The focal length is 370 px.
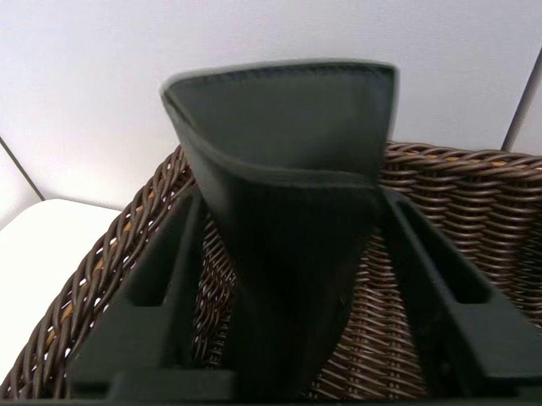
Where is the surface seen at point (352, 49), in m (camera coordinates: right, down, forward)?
(0.040, -0.075, 0.180)

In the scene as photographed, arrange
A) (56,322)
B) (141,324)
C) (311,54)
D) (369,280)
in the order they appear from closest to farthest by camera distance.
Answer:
(141,324) < (56,322) < (311,54) < (369,280)

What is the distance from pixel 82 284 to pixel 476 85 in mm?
201

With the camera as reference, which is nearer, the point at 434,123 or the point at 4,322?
the point at 434,123

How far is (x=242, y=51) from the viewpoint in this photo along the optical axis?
0.653 ft

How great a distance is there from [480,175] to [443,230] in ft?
0.133

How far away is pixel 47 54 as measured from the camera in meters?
0.246

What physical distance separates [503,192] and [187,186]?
0.553 feet

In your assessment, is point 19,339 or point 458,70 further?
point 19,339

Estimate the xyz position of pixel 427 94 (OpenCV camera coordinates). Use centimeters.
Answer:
(7.8, -5.4, 18.2)

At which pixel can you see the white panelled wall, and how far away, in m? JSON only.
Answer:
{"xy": [269, 34], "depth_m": 0.187}

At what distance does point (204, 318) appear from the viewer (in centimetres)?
22.2

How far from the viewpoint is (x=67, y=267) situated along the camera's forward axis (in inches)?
11.96

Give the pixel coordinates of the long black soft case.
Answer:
(292, 123)

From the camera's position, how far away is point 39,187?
1.222ft

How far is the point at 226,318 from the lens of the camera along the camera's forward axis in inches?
9.40

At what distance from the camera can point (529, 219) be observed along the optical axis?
0.190m

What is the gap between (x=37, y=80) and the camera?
26.7 centimetres

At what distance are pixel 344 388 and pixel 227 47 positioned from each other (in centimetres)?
20.0
